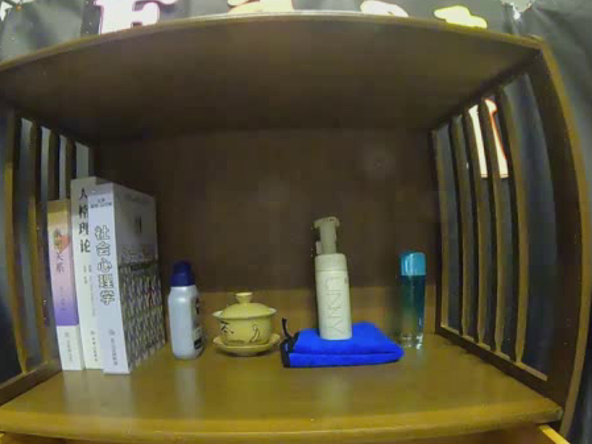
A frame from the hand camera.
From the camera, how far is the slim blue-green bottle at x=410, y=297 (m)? 0.554
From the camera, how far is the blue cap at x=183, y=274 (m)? 0.524
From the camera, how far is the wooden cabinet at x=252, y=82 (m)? 0.466
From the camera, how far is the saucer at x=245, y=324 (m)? 0.510
